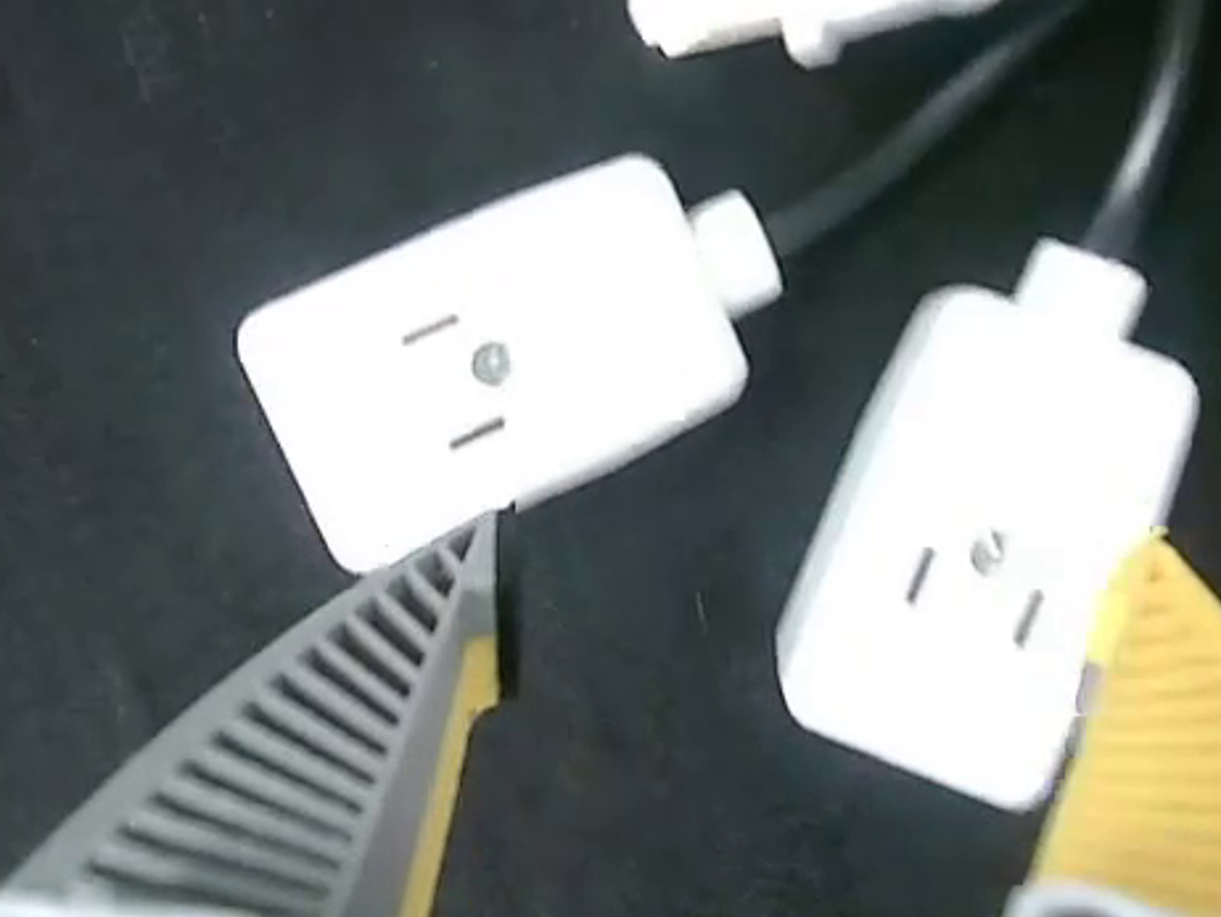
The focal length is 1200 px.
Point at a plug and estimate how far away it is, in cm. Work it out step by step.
Pixel: (1018, 442)
Endpoints: (889, 760), (1099, 261)
Span in pixels = sqrt((1099 - 889)^2 + (760 - 261)^2) = 541 px
True span ≈ 5.6 cm
Depth = focal length * true span / span in pixels = 1200 * 5.6 / 541 = 12.4 cm
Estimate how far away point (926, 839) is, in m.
0.149
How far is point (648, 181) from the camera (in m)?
0.125
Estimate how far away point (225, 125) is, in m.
0.144
